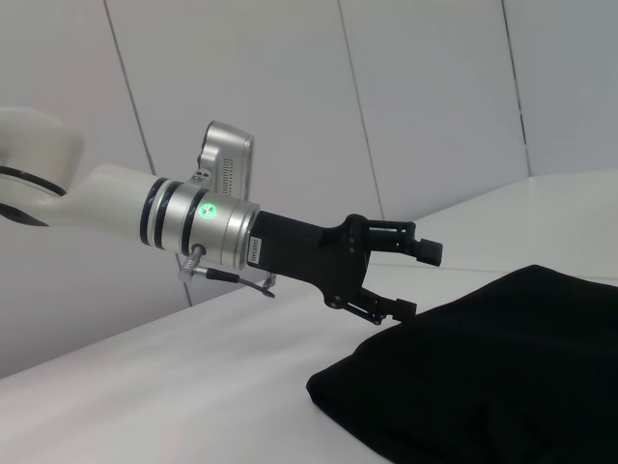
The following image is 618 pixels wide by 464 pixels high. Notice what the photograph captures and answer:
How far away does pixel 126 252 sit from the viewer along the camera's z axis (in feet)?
2.77

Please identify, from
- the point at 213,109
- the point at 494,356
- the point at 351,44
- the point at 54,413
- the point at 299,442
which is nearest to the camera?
the point at 299,442

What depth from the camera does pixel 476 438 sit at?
342 mm

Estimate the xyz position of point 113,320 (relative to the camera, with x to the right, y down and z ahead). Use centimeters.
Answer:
(-28.7, 12.3, 83.8)

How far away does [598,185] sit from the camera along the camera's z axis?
101.8 cm

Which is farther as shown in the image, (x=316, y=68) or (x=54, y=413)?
(x=316, y=68)

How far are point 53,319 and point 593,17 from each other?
1016 millimetres

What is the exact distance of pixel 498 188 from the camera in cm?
123.1

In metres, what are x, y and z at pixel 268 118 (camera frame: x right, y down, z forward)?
(-0.076, -0.189, 0.962)

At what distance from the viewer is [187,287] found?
89.4 cm

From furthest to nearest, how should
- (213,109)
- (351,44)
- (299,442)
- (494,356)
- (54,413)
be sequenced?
(351,44), (213,109), (54,413), (494,356), (299,442)

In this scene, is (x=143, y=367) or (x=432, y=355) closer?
(x=432, y=355)

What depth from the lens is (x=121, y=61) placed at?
2.749 feet

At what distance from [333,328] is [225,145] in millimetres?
220

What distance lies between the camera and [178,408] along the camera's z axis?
48.9cm

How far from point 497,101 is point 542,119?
9.6 centimetres

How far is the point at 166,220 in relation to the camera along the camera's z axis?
0.46 meters

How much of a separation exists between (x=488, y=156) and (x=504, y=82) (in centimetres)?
15.4

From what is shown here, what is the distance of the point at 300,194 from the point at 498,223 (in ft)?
1.07

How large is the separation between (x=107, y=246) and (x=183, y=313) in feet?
0.48

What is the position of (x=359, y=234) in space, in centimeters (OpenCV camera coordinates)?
(3.4, 0.1, 44.5)

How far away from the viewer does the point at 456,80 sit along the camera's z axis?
1155 millimetres

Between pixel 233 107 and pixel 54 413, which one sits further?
pixel 233 107
